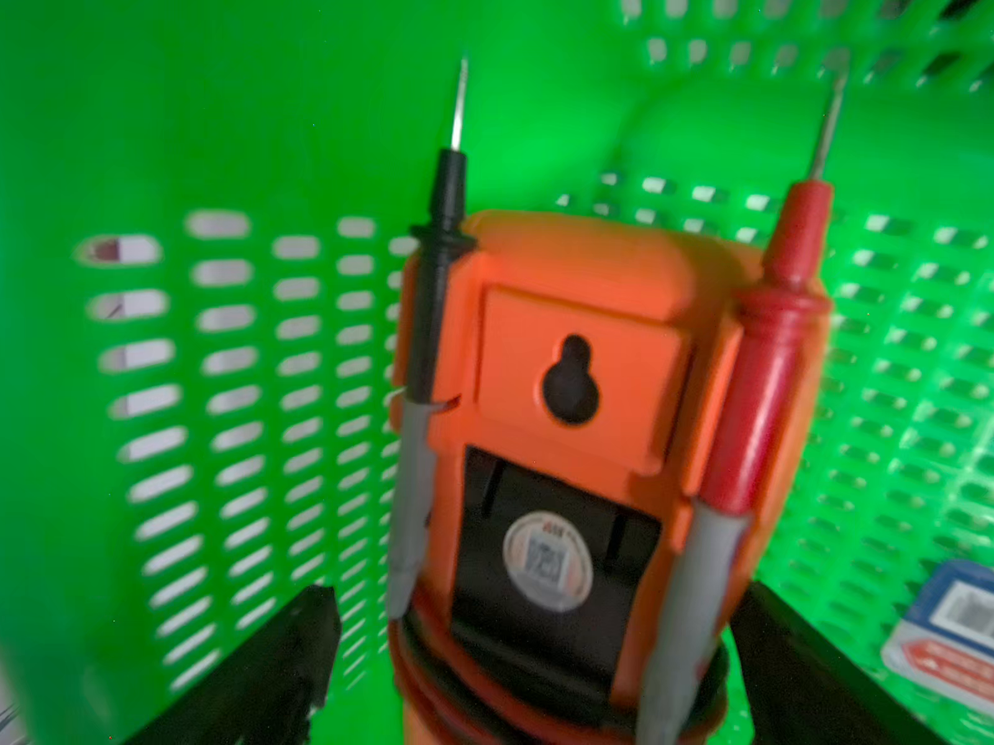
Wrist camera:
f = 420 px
Sorting the black probe located at (435,289) and the red probe located at (779,321) by pixel x in descending order, which comes first, the black probe located at (435,289) or the red probe located at (779,321)?
=> the red probe
Which direction should a lid resting on the red probe located at (779,321) be shifted in the image to cover the orange multimeter located at (578,310) instead, right or left?
=> left
